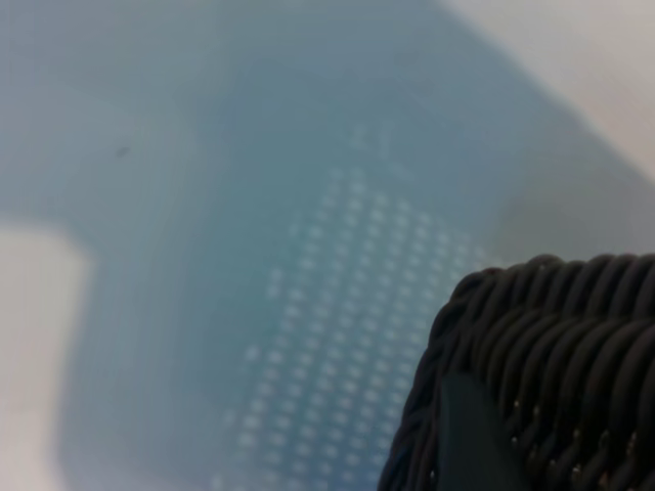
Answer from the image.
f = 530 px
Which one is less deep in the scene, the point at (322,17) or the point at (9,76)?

The point at (9,76)

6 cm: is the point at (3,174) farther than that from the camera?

Yes

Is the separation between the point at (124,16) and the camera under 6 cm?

No

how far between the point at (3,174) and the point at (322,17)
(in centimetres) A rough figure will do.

Around 10 cm

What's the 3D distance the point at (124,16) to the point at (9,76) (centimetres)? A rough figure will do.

Around 3 cm

